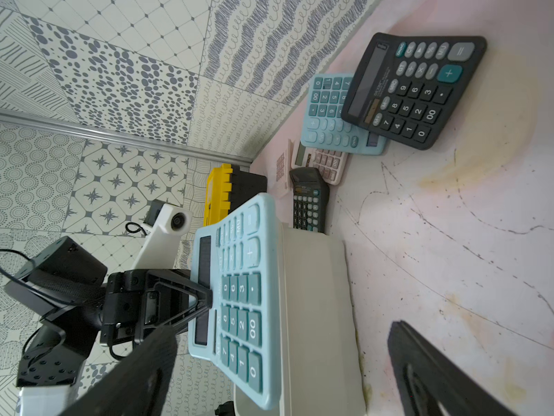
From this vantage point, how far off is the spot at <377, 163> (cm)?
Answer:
37 cm
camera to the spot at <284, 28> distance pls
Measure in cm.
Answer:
48 cm
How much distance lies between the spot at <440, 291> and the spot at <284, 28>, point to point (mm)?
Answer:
515 mm
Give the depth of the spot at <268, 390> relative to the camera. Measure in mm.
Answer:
131 mm
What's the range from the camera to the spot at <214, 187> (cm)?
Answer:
71 cm
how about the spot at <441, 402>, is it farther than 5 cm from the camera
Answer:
yep
